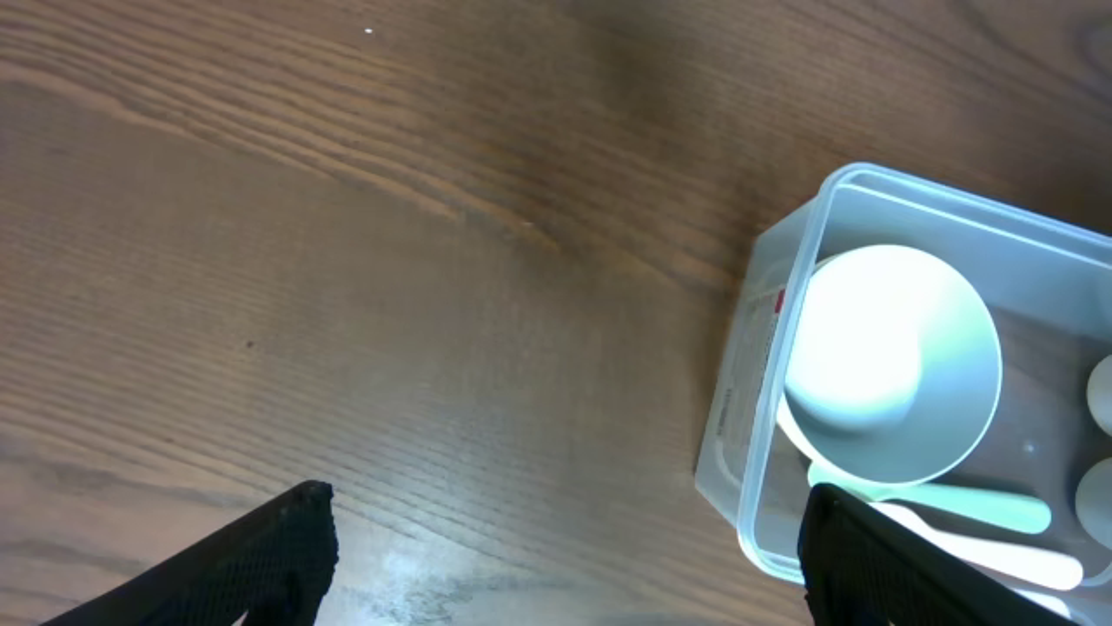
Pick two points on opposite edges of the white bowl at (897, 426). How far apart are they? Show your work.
Actual span ≈ 11.7 cm
Opposite edges: (868, 480), (925, 252)
Span in pixels = √((925 - 868)² + (480 - 252)²) = 235 px
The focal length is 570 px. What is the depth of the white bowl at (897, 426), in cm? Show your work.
Distance = focal length × actual span / span in pixels = 570 × 11.7 / 235 = 28.4 cm
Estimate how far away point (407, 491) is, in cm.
31.5
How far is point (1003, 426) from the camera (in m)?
0.350
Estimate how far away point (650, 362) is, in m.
0.333
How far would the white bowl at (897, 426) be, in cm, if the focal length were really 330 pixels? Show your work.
Distance = focal length × actual span / span in pixels = 330 × 11.7 / 235 = 16.4 cm
